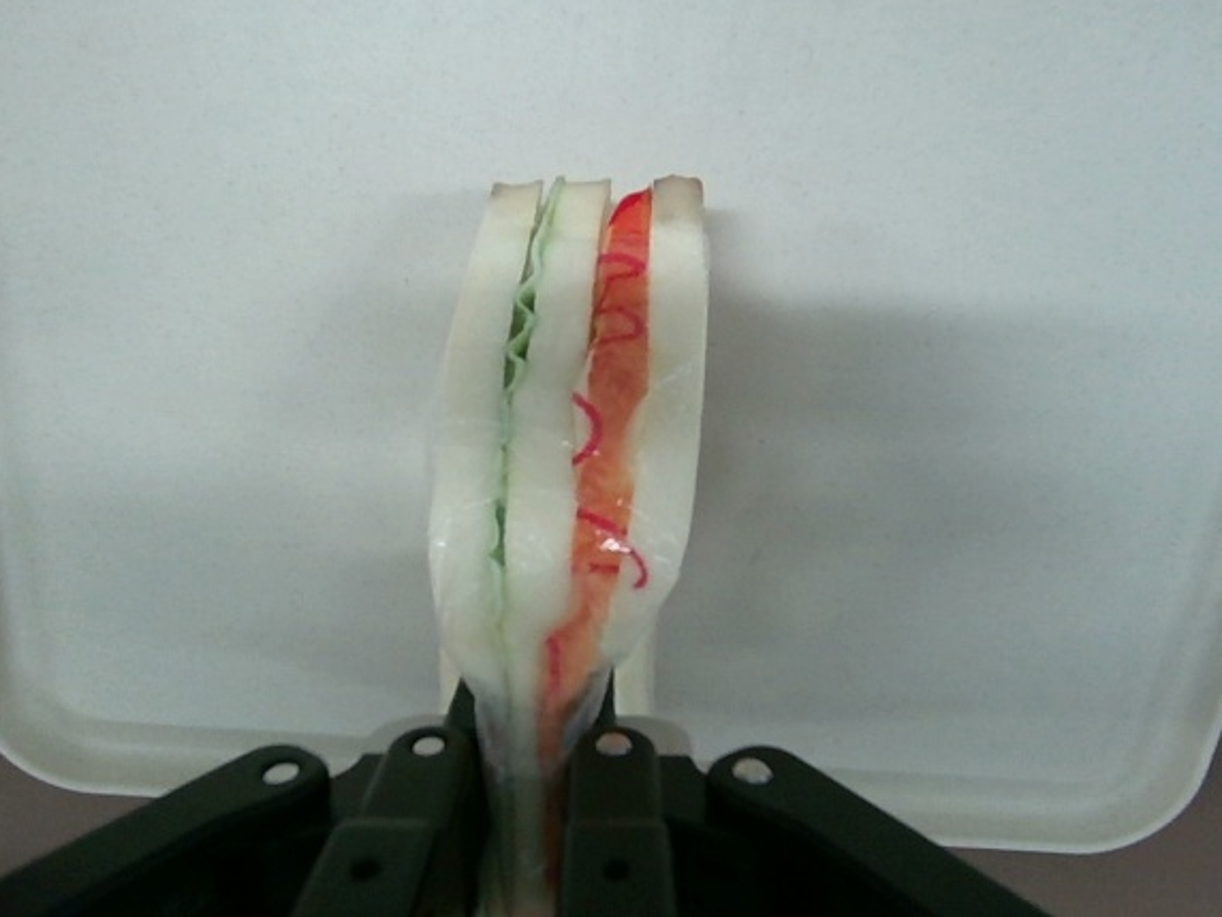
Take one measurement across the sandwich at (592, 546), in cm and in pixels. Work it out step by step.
Real size ≈ 4.1 cm
Edges: (427, 534), (683, 554)
Apparent size = √((683 - 427)² + (554 - 534)²) = 257 px
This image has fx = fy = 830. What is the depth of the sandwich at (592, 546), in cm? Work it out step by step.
Distance from the camera = focal length · real size / apparent size = 830 · 4.1 / 257 = 13.2 cm
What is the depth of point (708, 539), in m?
0.241
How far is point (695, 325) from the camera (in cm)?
14.3
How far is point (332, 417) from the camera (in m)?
0.231
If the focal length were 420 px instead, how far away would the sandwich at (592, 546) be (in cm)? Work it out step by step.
Distance from the camera = focal length · real size / apparent size = 420 · 4.1 / 257 = 6.7 cm
